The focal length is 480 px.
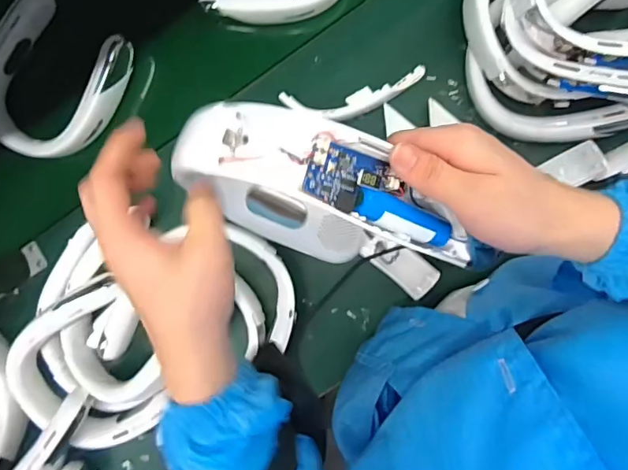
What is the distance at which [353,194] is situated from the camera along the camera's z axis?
26.5 cm

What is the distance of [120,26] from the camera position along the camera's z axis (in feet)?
2.456

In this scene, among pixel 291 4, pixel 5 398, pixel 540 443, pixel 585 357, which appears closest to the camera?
pixel 540 443

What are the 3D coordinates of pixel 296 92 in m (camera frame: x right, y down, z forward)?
(-0.023, -0.189, 0.616)

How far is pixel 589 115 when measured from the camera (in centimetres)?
53.2

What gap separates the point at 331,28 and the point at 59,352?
554 millimetres

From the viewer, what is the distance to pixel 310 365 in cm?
63.1

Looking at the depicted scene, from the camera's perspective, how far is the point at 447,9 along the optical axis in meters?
0.595

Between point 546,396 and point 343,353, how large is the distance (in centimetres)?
37.5

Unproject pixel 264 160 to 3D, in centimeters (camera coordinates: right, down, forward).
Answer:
(-2.8, -4.3, 27.2)

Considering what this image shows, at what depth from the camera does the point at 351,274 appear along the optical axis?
635 mm

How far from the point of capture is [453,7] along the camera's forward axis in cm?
59.5

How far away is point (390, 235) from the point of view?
0.276 meters

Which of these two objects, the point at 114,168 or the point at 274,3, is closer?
the point at 114,168

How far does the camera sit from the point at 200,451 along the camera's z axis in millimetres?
280

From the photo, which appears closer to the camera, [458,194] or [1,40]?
[458,194]

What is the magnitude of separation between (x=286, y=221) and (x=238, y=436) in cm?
18.6

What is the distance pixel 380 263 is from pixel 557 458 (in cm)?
38.1

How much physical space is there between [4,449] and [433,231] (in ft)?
2.194

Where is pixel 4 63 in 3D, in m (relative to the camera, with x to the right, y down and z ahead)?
(-0.429, -0.240, 0.651)

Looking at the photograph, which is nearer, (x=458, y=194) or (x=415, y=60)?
(x=458, y=194)

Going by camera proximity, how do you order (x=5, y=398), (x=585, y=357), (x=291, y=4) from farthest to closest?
1. (x=5, y=398)
2. (x=291, y=4)
3. (x=585, y=357)

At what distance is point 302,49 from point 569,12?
12.54 inches
